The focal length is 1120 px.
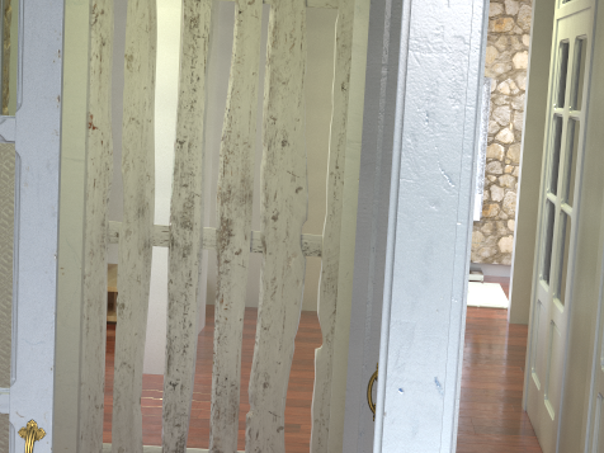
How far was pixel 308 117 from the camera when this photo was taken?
812 centimetres

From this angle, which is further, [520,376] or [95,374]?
[520,376]

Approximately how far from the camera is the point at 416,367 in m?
1.76

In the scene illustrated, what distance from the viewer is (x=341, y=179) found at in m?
4.62

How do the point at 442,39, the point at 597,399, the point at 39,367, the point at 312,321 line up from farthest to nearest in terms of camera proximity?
the point at 312,321 → the point at 597,399 → the point at 39,367 → the point at 442,39

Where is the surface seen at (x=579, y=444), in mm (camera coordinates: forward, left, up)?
(4334, -1089, -861)

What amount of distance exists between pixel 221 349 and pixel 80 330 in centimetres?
58

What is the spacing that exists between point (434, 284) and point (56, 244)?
1.94 feet

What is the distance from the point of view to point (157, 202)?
247 inches

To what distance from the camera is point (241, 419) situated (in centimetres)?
564

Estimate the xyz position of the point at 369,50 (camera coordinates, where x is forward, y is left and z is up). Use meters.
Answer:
(2.89, -0.18, 0.45)

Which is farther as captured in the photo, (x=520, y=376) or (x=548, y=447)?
(x=520, y=376)

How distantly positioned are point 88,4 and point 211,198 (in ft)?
12.3

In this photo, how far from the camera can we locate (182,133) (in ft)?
15.2

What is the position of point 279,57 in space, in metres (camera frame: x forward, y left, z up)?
(4.57, 0.09, 0.68)

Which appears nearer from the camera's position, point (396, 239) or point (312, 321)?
point (396, 239)

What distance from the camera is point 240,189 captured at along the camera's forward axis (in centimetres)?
465

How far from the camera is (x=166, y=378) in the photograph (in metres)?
4.78

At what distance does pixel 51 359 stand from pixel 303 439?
3.65 metres

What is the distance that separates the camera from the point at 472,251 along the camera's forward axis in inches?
401

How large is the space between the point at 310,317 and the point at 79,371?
343 centimetres

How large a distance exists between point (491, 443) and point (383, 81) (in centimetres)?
296

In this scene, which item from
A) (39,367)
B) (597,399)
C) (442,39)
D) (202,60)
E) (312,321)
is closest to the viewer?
(442,39)
